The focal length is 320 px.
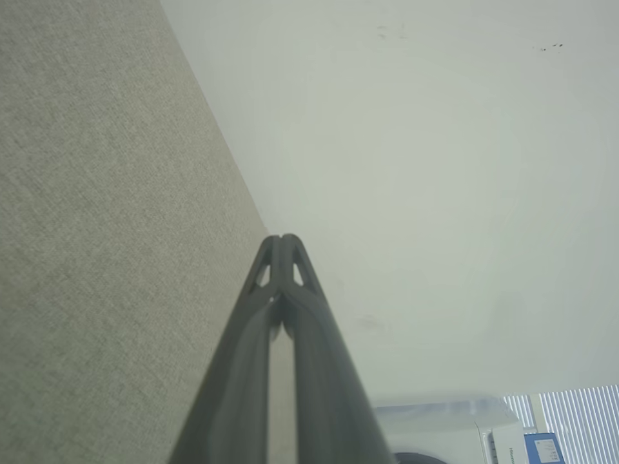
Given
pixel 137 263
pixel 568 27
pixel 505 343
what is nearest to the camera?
pixel 137 263

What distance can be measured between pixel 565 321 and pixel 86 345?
110.4 centimetres

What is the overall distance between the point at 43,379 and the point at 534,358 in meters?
1.149

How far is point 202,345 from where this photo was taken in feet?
0.828

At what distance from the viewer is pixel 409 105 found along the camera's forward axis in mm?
564

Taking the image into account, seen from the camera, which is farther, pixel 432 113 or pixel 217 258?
pixel 432 113

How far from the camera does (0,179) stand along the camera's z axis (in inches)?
5.13

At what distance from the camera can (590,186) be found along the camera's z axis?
2.153ft

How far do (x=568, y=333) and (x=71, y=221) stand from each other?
114.9 centimetres

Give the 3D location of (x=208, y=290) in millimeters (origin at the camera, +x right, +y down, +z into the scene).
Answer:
(-89, 51, 276)

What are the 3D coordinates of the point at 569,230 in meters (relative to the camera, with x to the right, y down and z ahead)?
(0.577, -0.004, 0.719)

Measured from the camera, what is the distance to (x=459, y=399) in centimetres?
110.4

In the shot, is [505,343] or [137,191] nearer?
[137,191]

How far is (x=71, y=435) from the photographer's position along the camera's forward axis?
14.4 cm

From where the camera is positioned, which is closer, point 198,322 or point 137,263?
point 137,263

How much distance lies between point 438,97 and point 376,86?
11.1cm

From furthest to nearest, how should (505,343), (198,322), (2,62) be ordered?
(505,343)
(198,322)
(2,62)

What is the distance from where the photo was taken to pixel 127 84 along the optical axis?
230 millimetres

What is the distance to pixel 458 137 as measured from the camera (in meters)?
0.600

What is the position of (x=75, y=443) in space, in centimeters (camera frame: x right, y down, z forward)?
(-11.2, 10.2, 14.4)

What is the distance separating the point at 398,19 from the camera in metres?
0.484

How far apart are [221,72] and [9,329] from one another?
0.517m

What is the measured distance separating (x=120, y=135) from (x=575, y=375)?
1.284m
